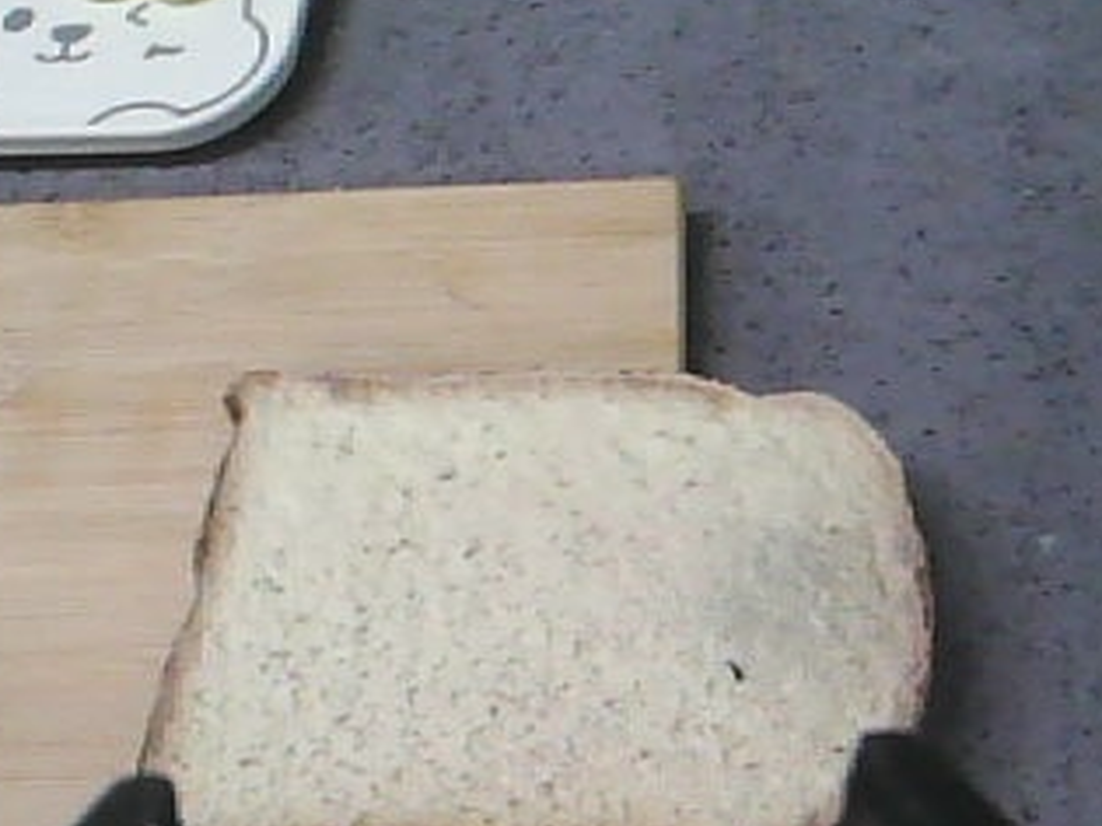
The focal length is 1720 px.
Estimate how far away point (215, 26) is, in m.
0.48
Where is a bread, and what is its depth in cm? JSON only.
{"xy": [544, 645], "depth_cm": 31.1}
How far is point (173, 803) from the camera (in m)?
0.11
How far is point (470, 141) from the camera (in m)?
0.44
